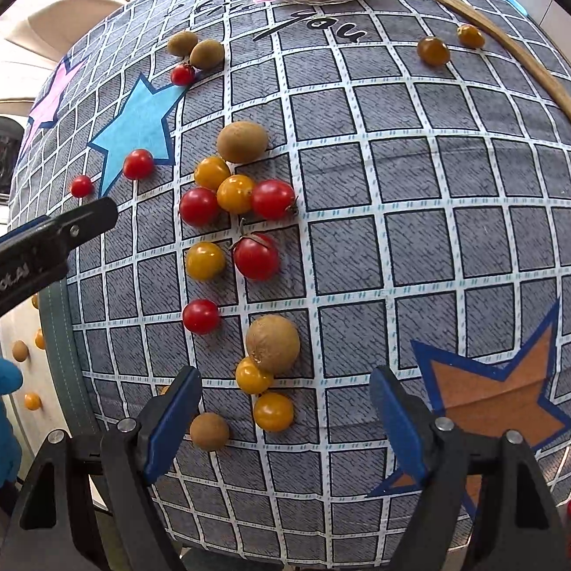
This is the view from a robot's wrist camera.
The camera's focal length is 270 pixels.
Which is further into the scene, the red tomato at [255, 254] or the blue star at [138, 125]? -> The blue star
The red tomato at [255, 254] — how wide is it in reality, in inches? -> Roughly 0.8 inches
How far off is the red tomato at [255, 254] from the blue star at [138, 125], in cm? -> Roughly 16.5 centimeters
